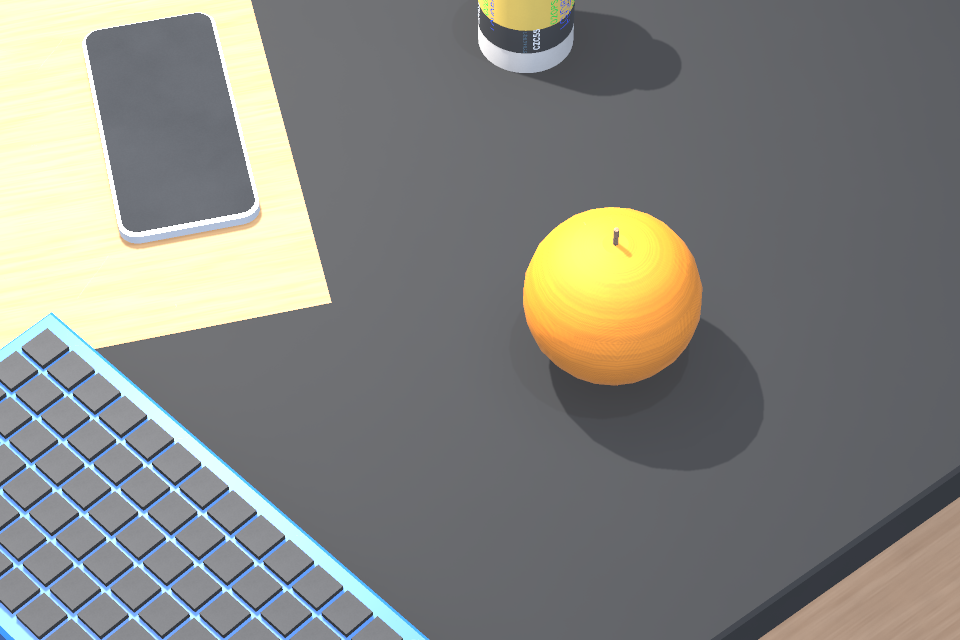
To fit around the phone at pixel (x=169, y=128), the fingers should spread 0.2 feet.
The phone at pixel (x=169, y=128) lies at roughly 4.2 feet from the camera.
